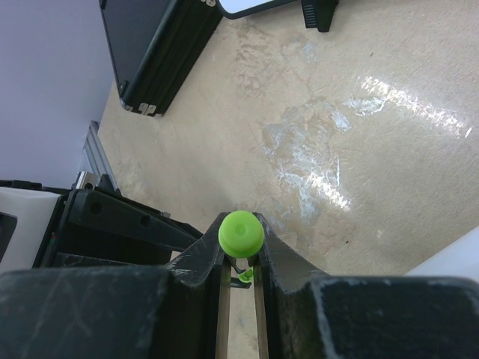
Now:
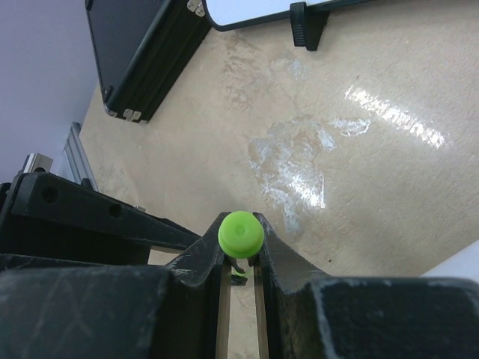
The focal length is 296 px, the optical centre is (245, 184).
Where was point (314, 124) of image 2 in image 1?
[328, 106]
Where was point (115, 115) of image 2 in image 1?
[131, 109]
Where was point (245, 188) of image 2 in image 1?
[260, 174]
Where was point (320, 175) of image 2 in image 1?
[335, 156]
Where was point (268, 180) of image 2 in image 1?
[283, 165]
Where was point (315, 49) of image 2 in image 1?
[327, 30]
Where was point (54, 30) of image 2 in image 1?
[71, 31]
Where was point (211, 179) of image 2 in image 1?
[226, 167]
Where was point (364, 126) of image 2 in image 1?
[379, 104]
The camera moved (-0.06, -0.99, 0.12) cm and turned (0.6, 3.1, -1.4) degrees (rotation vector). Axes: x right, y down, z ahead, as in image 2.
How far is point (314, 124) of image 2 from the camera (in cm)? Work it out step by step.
Same point in image 1: (328, 106)
Lens distortion: small
Corrected for the turn = (328, 106) rotated by (-0.6, -3.1, 1.4) degrees = (313, 112)
Shift in y = 112 - 124 = -12 px
Pixels from centre = 112 - 184 = -72 px
Depth = (focal length * move down - pixels from centre * move ahead) / shift = (296 * (-0.99) - (-72) * 0.12) / (-12) = (-293.04 - (-8.64)) / (-12) = -284.4 / (-12) = 23.7 cm
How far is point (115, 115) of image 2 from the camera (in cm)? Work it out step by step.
Same point in image 1: (131, 109)
Lens distortion: small
Corrected for the turn = (131, 109) rotated by (-0.6, -3.1, 1.4) degrees = (114, 108)
Shift in y = 108 - 115 = -7 px, too small to triangulate
Depth by eye ≈ 39.9 cm
